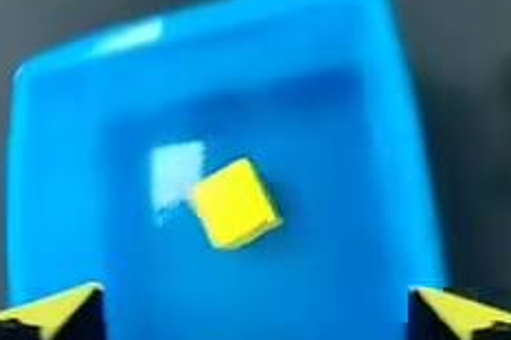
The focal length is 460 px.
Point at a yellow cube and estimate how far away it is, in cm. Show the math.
Pixel: (229, 200)
Endpoints: (215, 171), (249, 239)
Apparent size = √((249 − 215)² + (239 − 171)²) = 76 px
Physical size ≈ 3.6 cm
Distance from the camera = focal length × physical size / apparent size = 460 × 3.6 / 76 = 21.8 cm
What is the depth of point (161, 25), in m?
0.19
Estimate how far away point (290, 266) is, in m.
0.22
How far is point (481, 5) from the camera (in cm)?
23.4
